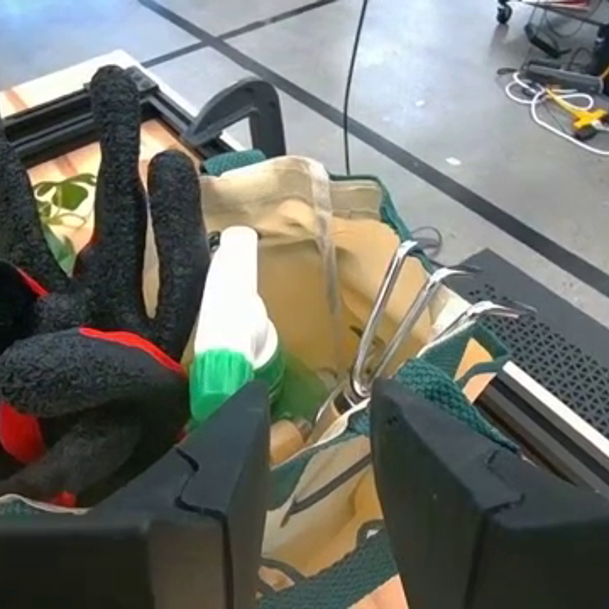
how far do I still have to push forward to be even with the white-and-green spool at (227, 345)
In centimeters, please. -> 2.8 centimeters
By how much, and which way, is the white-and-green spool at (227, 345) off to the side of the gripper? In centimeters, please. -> left: 2.1 centimeters
